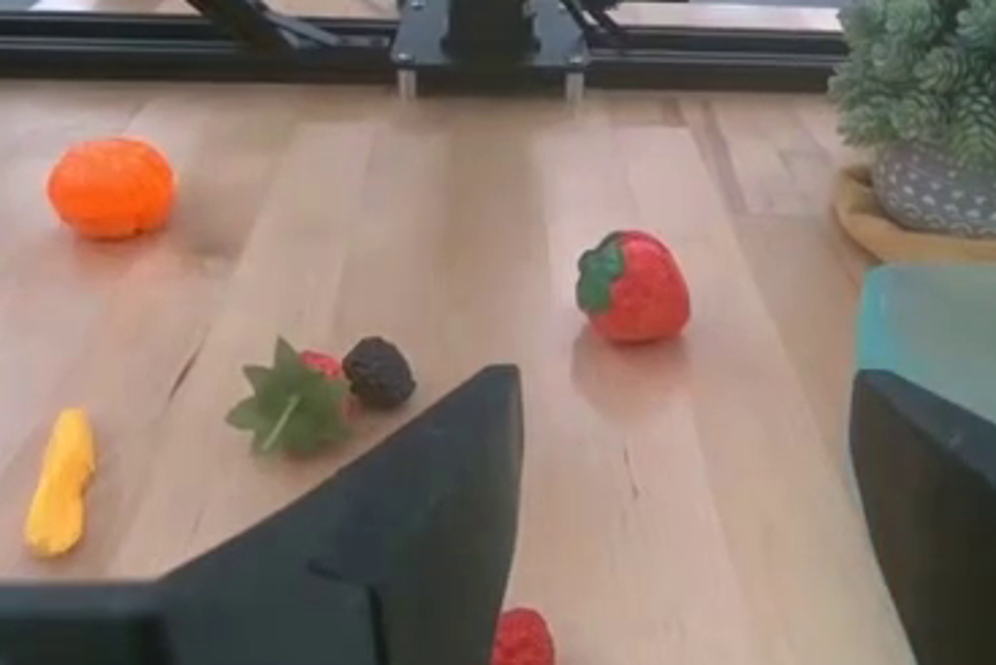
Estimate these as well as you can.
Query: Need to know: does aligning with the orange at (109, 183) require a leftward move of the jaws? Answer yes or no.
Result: Yes.
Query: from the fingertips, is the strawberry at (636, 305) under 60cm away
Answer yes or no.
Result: Yes.
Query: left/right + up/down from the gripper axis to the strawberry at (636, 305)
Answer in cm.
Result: Shift 0.3cm right and 7.7cm down.
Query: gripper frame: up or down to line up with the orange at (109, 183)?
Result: The gripper should go down.
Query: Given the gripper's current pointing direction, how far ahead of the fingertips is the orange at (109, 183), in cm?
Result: Around 28.7cm forward.
